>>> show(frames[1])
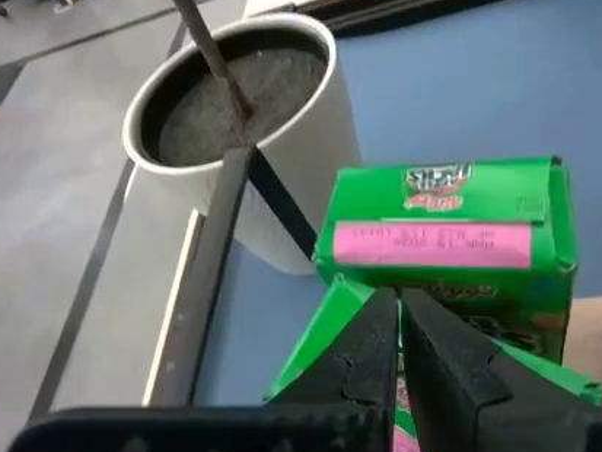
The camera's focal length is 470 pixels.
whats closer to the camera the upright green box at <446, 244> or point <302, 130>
the upright green box at <446, 244>
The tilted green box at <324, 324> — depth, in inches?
5 in
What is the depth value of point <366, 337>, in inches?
3 in
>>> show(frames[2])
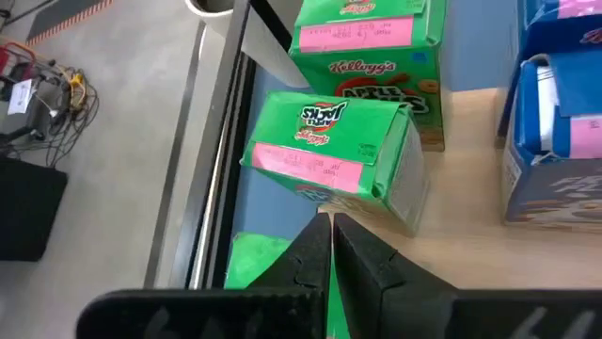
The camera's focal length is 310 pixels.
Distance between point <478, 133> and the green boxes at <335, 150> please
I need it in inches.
6 in
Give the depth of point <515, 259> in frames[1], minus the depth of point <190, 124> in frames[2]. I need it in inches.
-64 in
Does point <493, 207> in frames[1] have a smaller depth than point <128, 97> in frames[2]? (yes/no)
yes
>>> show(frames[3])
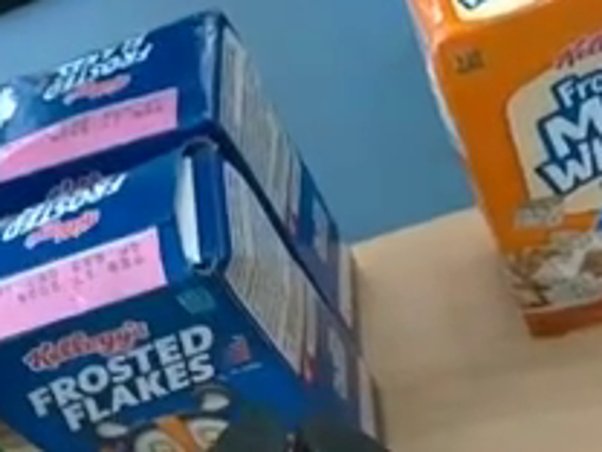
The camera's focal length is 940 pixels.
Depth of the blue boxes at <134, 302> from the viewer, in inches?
8 in
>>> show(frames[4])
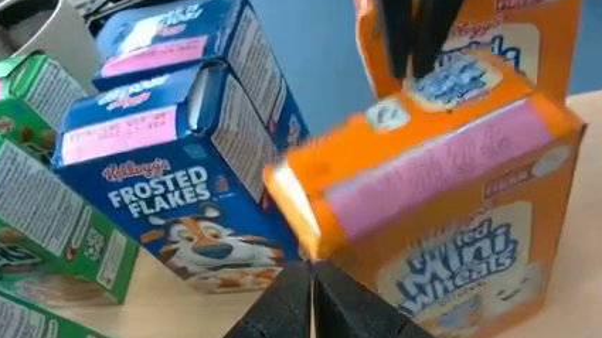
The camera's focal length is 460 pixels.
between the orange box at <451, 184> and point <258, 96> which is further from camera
point <258, 96>
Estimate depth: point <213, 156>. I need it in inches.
6 in
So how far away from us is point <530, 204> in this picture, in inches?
5 in
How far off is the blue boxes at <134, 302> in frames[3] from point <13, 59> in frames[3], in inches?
17 in
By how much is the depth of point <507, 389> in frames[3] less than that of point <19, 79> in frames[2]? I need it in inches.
92 in
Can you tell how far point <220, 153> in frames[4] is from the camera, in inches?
6 in
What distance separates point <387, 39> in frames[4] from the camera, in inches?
5 in
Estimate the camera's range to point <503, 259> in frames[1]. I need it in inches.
5 in
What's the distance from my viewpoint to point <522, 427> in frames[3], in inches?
11 in
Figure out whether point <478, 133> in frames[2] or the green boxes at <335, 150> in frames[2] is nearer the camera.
the green boxes at <335, 150> in frames[2]
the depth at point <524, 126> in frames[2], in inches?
4 in
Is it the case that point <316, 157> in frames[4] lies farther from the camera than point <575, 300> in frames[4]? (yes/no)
no
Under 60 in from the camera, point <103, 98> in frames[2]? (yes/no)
no
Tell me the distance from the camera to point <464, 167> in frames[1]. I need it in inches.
5 in
